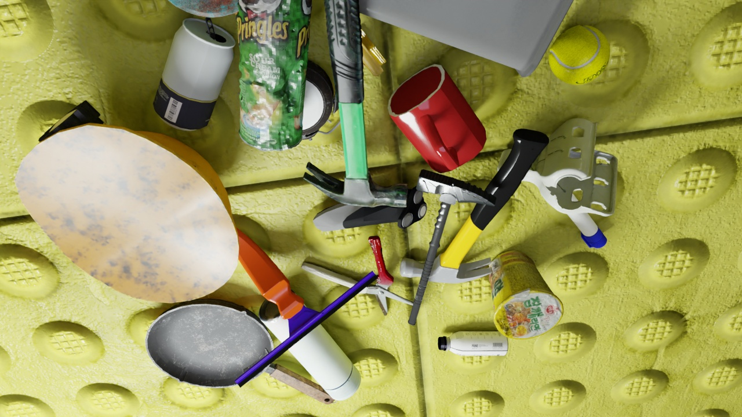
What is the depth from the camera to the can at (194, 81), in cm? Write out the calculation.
Edges: (209, 18), (169, 125)
Real span across the view ≈ 12.8 cm
Span in the image = √((209 - 169)² + (125 - 18)²) = 114 px
Focal length ≈ 530 px
Distance = focal length · real span / span in the image = 530 · 12.8 / 114 = 59.5 cm
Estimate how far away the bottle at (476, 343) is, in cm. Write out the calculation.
Edges: (437, 343), (507, 343)
Real span across the view ≈ 12.0 cm
Span in the image = 507 - 437 = 70 px
Distance = focal length · real span / span in the image = 530 · 12.0 / 70 = 90.9 cm
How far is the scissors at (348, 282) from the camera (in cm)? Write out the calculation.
Edges: (302, 268), (380, 239)
Real span across the view ≈ 12.7 cm
Span in the image = √((380 - 302)² + (268 - 239)²) = 83 px
Distance = focal length · real span / span in the image = 530 · 12.7 / 83 = 81.1 cm
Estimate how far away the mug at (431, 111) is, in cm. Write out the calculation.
Edges: (408, 78), (465, 163)
Real span across the view ≈ 12.0 cm
Span in the image = √((465 - 408)² + (163 - 78)²) = 102 px
Distance = focal length · real span / span in the image = 530 · 12.0 / 102 = 62.4 cm
